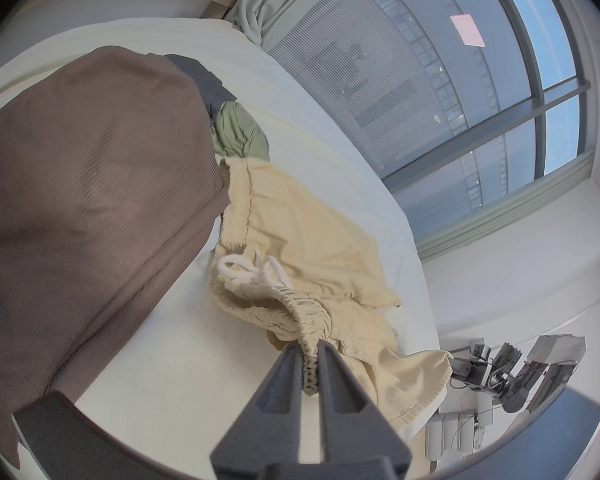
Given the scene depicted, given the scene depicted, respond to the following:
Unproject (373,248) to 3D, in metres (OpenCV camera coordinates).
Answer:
(0.203, 0.022, 0.491)

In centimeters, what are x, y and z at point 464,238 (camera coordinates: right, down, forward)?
(169.8, -3.4, 151.3)

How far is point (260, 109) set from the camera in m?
0.374

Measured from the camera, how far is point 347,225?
431 millimetres

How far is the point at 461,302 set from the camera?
1449 mm

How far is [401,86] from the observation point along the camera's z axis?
2.881 ft

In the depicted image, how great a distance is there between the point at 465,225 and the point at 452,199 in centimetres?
28.3

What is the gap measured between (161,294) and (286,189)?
21.4 centimetres

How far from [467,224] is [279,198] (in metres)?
1.978

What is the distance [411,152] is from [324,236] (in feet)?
4.690

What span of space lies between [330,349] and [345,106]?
1.375 metres

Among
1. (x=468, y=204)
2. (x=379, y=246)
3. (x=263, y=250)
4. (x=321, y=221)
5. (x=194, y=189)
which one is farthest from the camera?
(x=468, y=204)

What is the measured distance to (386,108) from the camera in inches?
39.96

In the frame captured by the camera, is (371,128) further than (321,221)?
Yes

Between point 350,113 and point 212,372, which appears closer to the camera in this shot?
point 212,372

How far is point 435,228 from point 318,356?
2.041 meters

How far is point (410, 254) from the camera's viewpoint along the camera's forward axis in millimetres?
985

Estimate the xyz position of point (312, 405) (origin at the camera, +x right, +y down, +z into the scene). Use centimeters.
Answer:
(1.4, 21.1, 18.5)

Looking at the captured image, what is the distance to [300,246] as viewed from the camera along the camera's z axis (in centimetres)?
24.0

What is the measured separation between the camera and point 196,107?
18.3 cm

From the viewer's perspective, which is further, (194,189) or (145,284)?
(194,189)

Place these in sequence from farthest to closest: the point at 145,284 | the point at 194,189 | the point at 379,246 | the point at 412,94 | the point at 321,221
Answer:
1. the point at 412,94
2. the point at 379,246
3. the point at 321,221
4. the point at 194,189
5. the point at 145,284

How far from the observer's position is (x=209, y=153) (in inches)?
7.37
